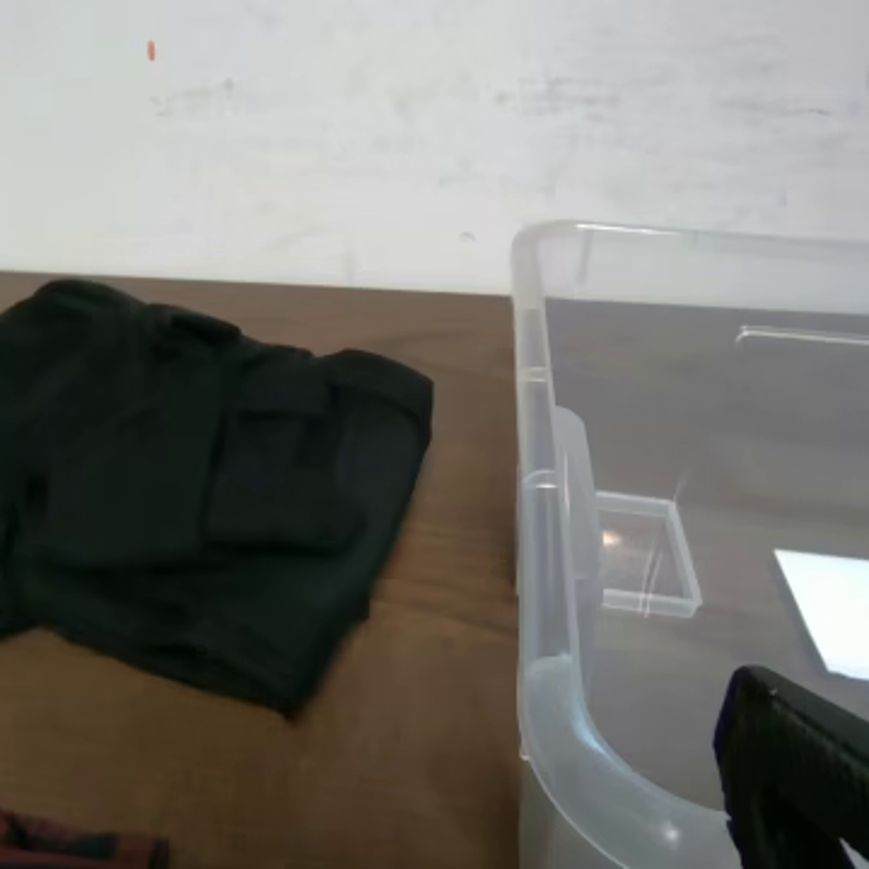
(1) How far away along the pointing direction is the garment located at (78, 467) from the gripper fingertips?
Solution: 8.0 inches
(2) side-to-side offset of the garment located at (78, 467) from fingertips
Solution: left by 3.9 inches
(3) Work out how far left or right the container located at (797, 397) is from the claw.
Solution: right by 8.0 inches
